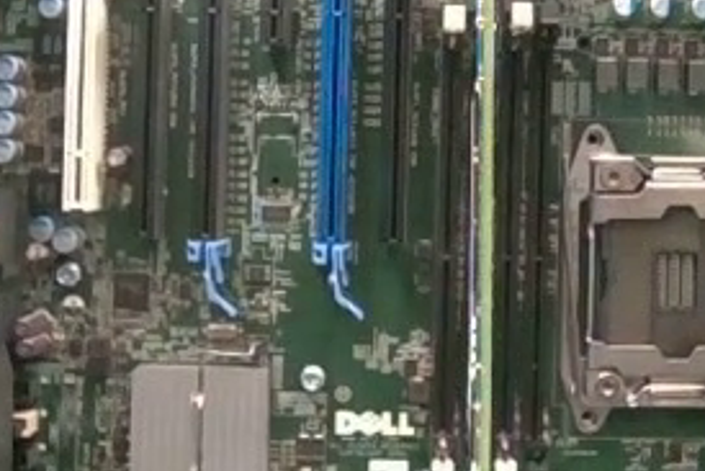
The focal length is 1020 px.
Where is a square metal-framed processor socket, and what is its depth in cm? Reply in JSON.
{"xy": [677, 310], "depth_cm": 34.0}
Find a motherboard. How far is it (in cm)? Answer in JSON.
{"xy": [425, 160], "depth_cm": 34.0}
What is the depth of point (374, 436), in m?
0.34
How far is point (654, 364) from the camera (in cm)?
33.7
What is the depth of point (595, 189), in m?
0.34
